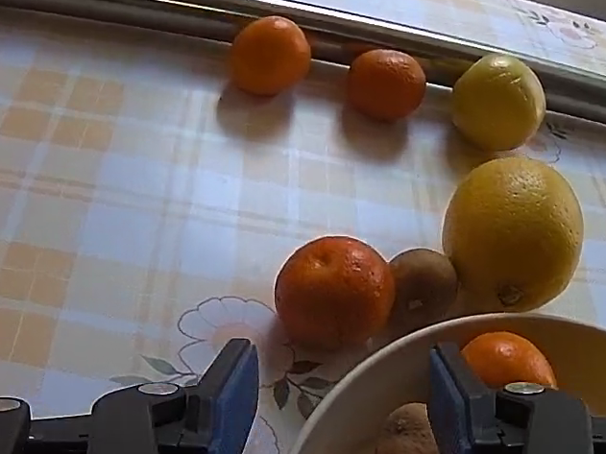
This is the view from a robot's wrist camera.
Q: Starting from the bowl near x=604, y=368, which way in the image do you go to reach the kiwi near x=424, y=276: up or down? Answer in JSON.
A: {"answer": "up"}
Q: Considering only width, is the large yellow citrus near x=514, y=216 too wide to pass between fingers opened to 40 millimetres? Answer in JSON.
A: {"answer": true}
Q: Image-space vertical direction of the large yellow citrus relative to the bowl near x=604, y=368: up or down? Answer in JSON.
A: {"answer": "up"}
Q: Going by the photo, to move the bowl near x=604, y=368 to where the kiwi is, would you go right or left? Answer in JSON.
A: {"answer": "left"}
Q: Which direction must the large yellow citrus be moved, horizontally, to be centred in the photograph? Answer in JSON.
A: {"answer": "left"}
